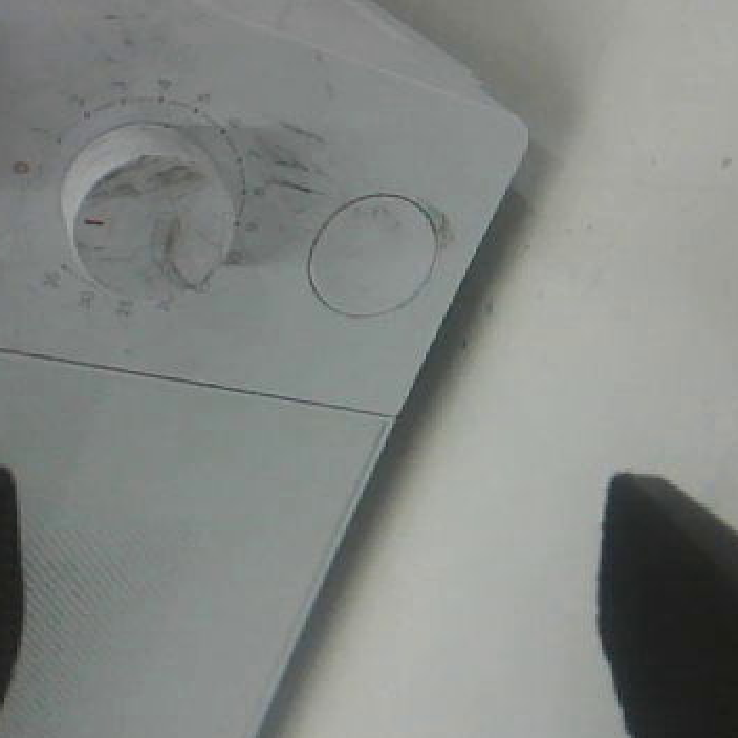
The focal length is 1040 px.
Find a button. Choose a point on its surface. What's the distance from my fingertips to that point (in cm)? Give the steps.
Where the fingertips would meet: at (313, 543), depth ≈ 12.0 cm
Button: at (370, 254), depth ≈ 27.2 cm
Forward = object depth - fingertip depth = 27.2 - 12.0 = 15.2 cm
Right of the fingertips ≈ 1.5 cm
Down from the fingertips ≈ -3.6 cm
Straight-line distance = sqrt(forward^2 + right^2 + down^2) = sqrt(15.2^2 + 1.5^2 + (-3.6)^2) = 15.7 cm
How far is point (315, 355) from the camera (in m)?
0.282
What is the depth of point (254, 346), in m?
0.274
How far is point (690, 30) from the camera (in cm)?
25.4
